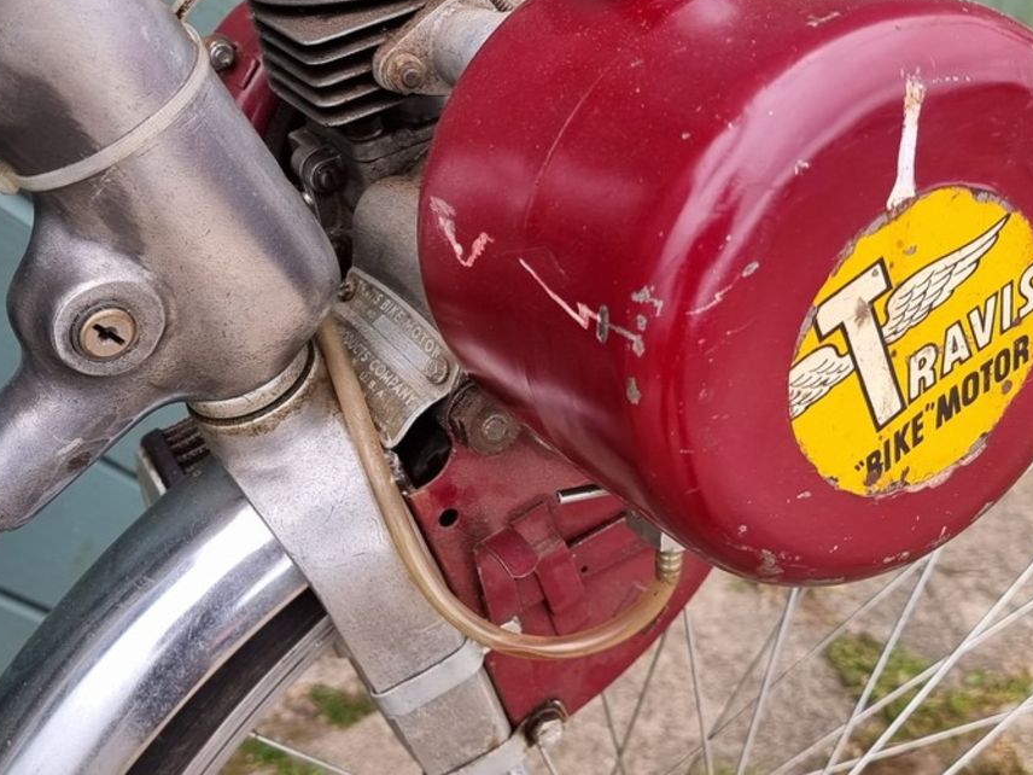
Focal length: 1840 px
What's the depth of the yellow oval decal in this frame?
Maybe 51.7 cm.
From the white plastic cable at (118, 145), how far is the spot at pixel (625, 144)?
Close to 13.5 cm.
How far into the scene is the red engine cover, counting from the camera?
Somewhere near 47.3 cm.
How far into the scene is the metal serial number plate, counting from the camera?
Maybe 58.8 cm.
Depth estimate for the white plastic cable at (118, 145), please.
Somewhere near 49.7 cm.
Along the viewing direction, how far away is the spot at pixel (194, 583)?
The camera is 57.5 cm from the spot at pixel (194, 583).
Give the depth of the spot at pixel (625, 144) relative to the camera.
47.4 cm.
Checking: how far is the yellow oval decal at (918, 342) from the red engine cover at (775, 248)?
Just about 7.2 cm.
